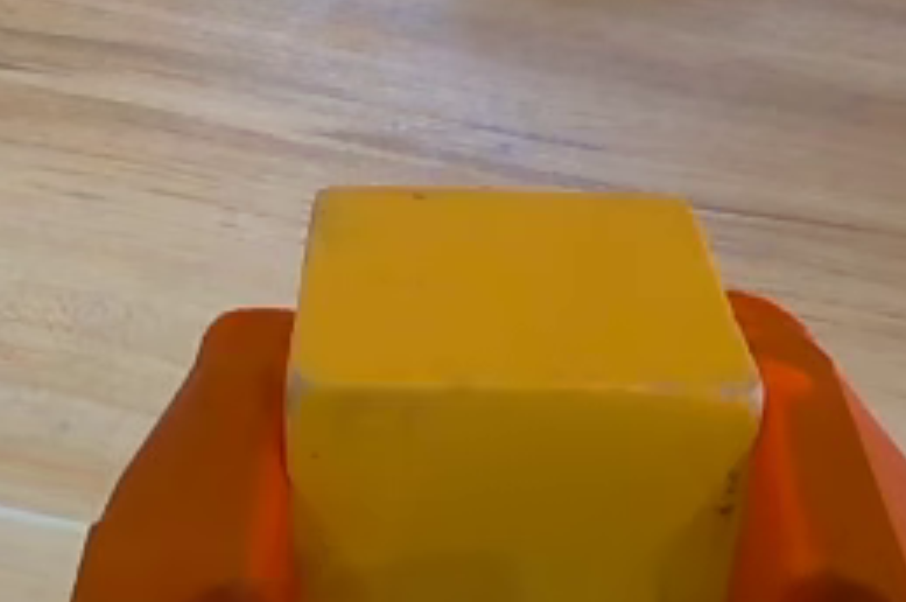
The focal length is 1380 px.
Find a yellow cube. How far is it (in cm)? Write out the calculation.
Location: (522, 390)
Opposite edges: (288, 437), (750, 437)
Size in pixels = 750 - 288 = 462 px
Physical size ≈ 4.0 cm
Distance from the camera = focal length × physical size / size in pixels = 1380 × 4.0 / 462 = 11.9 cm
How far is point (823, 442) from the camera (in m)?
0.118
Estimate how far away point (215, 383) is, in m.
0.130
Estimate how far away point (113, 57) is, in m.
0.241
